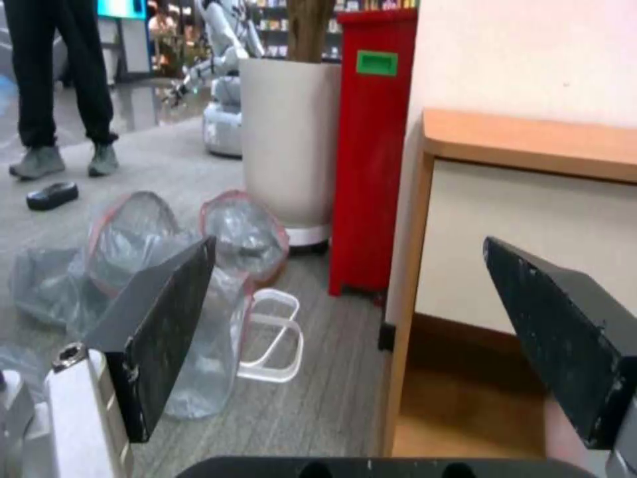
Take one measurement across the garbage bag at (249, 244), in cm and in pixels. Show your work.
Real size ≈ 28.2 cm
Edges: (207, 202), (275, 271)
Size in pixels = √((275 - 207)² + (271 - 202)²) = 97 px
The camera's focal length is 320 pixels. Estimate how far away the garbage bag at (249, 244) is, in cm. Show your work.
Distance = focal length · real size / size in pixels = 320 · 28.2 / 97 = 93.0 cm
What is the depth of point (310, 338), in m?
0.81
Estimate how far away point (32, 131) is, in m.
1.57
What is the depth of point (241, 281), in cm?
66.1
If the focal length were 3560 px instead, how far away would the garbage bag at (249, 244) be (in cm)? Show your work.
Distance = focal length · real size / size in pixels = 3560 · 28.2 / 97 = 1035.0 cm
